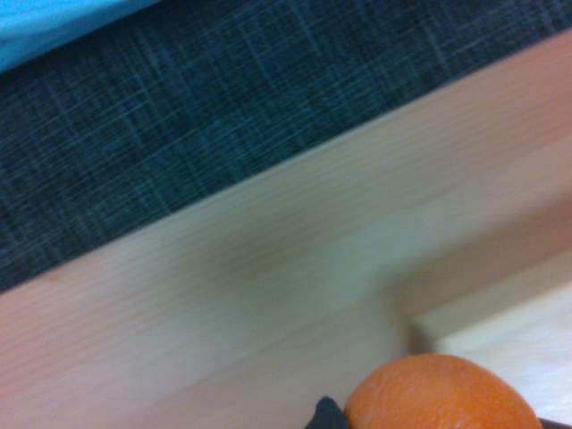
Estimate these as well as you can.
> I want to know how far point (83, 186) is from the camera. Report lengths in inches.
That's 22.8 in.
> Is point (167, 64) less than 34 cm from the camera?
no
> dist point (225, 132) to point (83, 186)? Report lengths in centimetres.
16.1 cm
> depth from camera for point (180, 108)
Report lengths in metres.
It's roughly 0.586 m from the lens.
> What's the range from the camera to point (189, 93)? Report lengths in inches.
Point (189, 93) sits about 23.1 in away.
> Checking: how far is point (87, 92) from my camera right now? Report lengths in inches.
Around 22.7 in.
